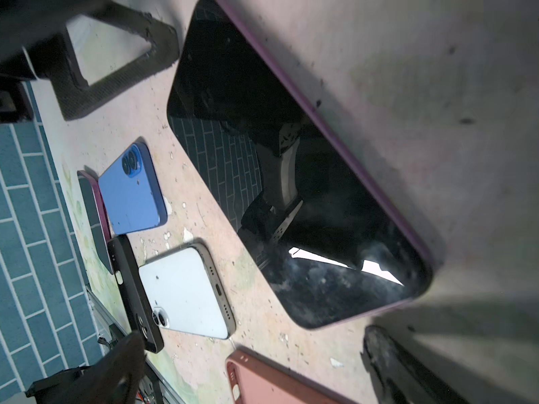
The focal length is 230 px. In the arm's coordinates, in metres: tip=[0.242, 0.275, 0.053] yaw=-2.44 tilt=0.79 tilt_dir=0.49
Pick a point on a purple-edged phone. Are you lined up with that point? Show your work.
Purple-edged phone: pixel (341, 257)
Going straight down, the gripper lands at: (292, 303)
Gap right in the picture ≈ 0.021 m
Gap up in the picture ≈ 0.032 m
Picture right, in the arm's axes = (cos(yaw), sin(yaw)) = (cos(-2.44), sin(-2.44)) = (-0.764, -0.645)
Picture up, in the arm's axes = (-sin(yaw), cos(yaw)) = (0.645, -0.764)
Move = gap right × picture right + gap up × picture up = 0.021 × (-0.764, -0.645) + 0.032 × (0.645, -0.764) = (0.005, -0.038) m
Target = tip + move = (0.242, 0.275) + (0.005, -0.038) = (0.247, 0.237) m
Length of the move = √(0.005² + (-0.038)²) = 0.038 m
Lined up (within 0.02 m)? 0.038 ≥ 0.02, so no
